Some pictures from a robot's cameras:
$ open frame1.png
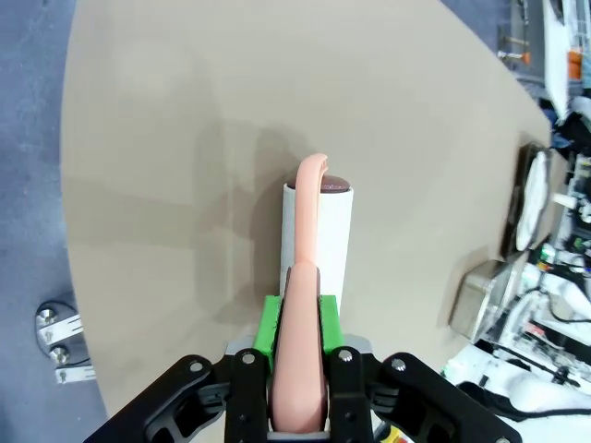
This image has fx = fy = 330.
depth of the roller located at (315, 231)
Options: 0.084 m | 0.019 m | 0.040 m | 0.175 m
0.175 m
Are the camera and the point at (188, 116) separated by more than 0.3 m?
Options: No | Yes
No
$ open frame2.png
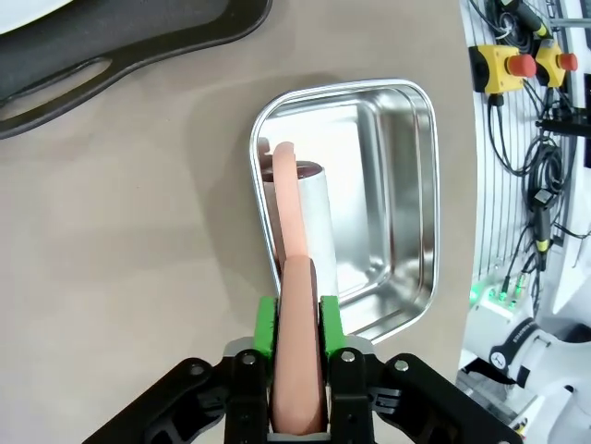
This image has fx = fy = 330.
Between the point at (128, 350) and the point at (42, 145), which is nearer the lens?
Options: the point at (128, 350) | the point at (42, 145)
the point at (42, 145)
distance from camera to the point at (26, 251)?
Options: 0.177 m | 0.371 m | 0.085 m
0.177 m
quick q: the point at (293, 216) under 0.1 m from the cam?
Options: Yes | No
No
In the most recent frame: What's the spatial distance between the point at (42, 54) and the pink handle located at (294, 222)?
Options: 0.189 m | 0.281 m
0.189 m
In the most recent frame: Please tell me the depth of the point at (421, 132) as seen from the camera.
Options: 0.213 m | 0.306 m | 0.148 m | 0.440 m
0.213 m
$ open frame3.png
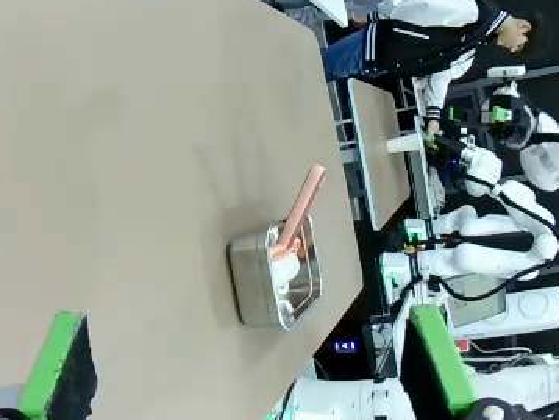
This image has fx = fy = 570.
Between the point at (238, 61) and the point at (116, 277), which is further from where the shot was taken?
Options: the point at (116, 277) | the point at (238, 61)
the point at (238, 61)
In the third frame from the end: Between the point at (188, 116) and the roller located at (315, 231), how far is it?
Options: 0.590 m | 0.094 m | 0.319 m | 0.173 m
0.094 m
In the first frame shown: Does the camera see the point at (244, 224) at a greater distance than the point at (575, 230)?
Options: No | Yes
No
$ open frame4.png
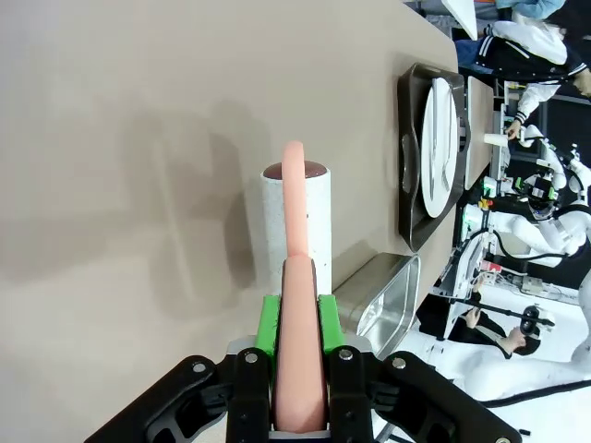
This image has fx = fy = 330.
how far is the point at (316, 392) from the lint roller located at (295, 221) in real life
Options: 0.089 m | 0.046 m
0.089 m
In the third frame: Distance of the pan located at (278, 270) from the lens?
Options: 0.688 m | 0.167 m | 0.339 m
0.688 m
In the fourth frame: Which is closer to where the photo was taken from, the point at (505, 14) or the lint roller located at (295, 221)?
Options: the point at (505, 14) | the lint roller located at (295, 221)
the lint roller located at (295, 221)
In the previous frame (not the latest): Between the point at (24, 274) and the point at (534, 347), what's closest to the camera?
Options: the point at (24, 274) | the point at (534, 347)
the point at (24, 274)
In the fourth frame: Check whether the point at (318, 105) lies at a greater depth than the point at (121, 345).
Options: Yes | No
Yes
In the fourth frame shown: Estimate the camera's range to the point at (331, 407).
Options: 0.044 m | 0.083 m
0.083 m
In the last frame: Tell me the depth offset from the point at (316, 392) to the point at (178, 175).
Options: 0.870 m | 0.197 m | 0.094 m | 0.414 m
0.094 m
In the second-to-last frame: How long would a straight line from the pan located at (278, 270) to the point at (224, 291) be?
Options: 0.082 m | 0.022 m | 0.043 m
0.082 m
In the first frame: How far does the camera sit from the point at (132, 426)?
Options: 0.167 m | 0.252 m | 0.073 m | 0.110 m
0.073 m
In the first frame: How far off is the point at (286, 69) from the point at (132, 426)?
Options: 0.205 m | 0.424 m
0.205 m
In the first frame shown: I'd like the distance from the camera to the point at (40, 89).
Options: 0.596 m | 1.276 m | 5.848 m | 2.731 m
0.596 m
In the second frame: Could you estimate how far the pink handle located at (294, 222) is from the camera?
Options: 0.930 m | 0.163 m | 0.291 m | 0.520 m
0.163 m
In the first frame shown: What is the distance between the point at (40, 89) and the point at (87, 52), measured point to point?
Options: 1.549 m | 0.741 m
0.741 m
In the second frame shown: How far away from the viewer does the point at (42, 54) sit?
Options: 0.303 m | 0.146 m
0.146 m
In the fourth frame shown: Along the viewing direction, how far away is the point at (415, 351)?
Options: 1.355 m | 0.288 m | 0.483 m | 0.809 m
0.809 m
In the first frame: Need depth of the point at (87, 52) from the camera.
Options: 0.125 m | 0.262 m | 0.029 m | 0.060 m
0.125 m
